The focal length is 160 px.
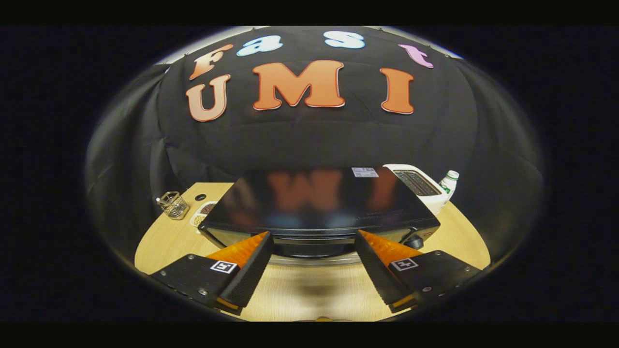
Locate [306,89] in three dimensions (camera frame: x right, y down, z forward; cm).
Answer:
(-2.8, -45.8, 58.7)

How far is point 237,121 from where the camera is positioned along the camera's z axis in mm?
680

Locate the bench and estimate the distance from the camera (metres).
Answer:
[309,289], 0.253 metres

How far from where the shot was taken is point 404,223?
188 mm

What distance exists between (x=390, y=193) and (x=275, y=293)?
329 millimetres

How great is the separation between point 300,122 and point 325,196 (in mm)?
545

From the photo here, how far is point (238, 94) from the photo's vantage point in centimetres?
59.8

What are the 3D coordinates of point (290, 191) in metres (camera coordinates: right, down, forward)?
(-0.041, 0.022, 0.279)

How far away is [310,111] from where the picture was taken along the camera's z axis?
0.65 metres

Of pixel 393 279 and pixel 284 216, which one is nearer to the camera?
pixel 393 279

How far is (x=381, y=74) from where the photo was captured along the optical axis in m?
0.52

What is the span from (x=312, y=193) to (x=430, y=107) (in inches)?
33.69

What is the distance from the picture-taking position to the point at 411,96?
56.7 centimetres

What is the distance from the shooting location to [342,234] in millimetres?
183

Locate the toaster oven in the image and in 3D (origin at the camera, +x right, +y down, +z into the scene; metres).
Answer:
(318, 205), at (0.009, 0.044, 0.239)

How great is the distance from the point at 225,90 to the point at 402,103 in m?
0.89

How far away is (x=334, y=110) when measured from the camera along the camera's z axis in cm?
64.6

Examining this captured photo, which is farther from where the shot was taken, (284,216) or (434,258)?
(284,216)

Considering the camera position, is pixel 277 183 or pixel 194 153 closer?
pixel 277 183
